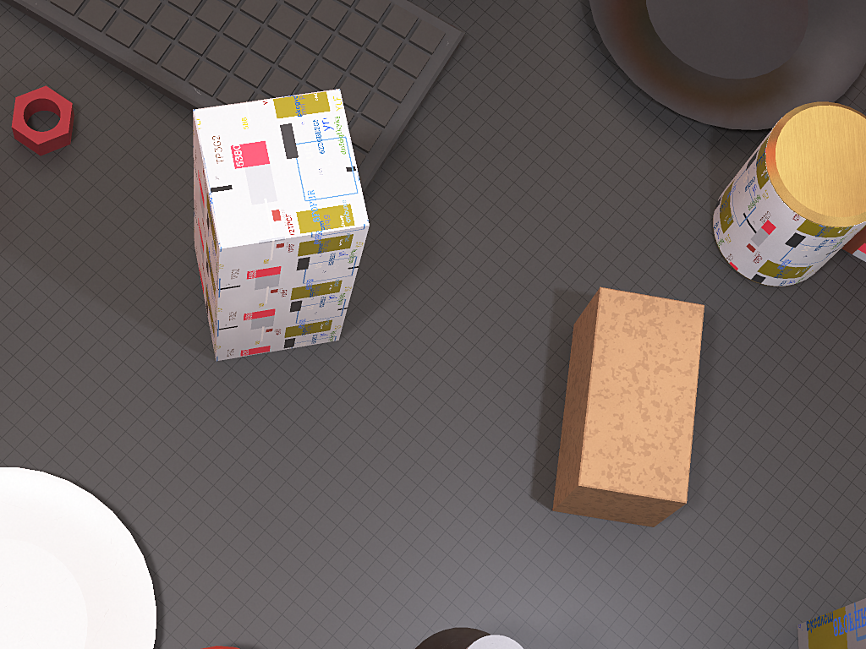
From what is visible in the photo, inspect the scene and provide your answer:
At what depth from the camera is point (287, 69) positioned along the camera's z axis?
39.66 inches

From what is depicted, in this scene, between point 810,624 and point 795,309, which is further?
point 795,309

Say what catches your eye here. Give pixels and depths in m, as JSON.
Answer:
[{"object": "box", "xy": [276, 221], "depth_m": 0.795}, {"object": "can", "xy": [796, 196], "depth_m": 0.922}]

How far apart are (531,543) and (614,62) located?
1.005 feet

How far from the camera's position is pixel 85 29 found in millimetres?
1001

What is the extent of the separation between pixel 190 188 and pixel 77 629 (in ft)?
0.857

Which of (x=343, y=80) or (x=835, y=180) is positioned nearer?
(x=835, y=180)

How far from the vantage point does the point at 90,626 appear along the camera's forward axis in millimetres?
910

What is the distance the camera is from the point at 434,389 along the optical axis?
3.210 feet

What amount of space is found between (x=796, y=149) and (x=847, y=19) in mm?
182

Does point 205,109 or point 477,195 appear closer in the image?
point 205,109

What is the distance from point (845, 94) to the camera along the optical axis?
3.511ft

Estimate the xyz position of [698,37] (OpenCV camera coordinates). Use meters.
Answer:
(0.166, -0.179, 1.064)

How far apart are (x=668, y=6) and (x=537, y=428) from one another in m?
0.287

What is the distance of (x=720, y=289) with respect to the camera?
3.346ft

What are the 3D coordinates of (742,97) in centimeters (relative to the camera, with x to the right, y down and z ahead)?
(19.0, -13.9, 104.8)

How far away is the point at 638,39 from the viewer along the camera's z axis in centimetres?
105.1

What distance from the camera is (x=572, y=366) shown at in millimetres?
982
